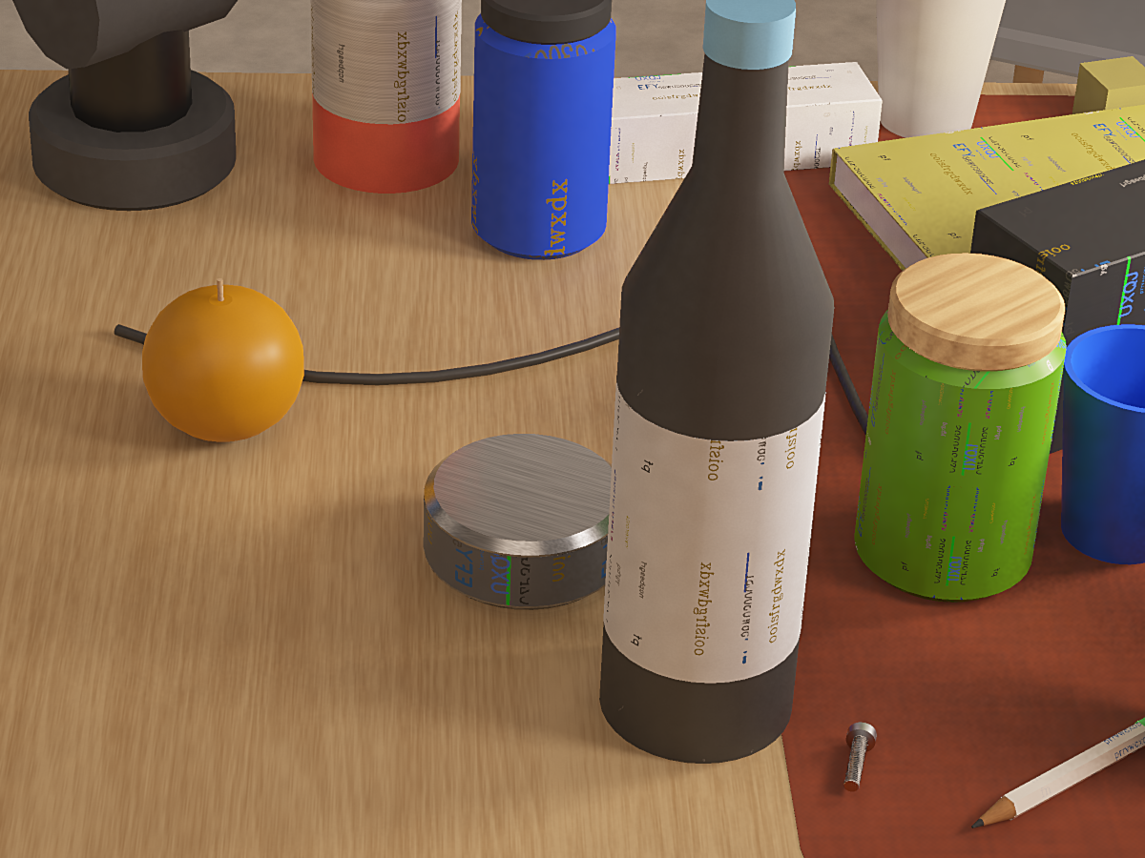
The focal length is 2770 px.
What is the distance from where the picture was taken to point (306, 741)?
3.484ft

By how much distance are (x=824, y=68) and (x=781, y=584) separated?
509 mm

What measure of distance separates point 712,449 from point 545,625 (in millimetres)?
177

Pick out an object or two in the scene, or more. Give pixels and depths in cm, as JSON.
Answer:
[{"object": "can", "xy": [519, 520], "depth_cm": 112.6}, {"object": "jar", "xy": [960, 426], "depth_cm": 109.2}]

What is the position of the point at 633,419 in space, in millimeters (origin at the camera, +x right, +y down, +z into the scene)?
(22, -3, 990)

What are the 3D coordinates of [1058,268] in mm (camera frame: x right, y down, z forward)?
(209, -69, 1191)

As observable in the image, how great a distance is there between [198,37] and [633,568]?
223.2 cm

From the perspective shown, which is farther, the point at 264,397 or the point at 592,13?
the point at 592,13

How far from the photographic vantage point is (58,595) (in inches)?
44.53

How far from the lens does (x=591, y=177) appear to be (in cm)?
134.4

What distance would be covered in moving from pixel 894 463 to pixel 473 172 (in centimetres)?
33.2

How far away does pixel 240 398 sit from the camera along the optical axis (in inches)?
46.81

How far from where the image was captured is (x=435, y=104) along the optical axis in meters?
1.398

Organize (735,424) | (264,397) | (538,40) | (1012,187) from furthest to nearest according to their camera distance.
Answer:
(1012,187) > (538,40) > (264,397) > (735,424)

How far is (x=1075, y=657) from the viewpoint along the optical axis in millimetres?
1121

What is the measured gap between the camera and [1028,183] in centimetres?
140.2

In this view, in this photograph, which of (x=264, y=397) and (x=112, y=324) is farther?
(x=112, y=324)

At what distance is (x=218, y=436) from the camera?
1.204 metres
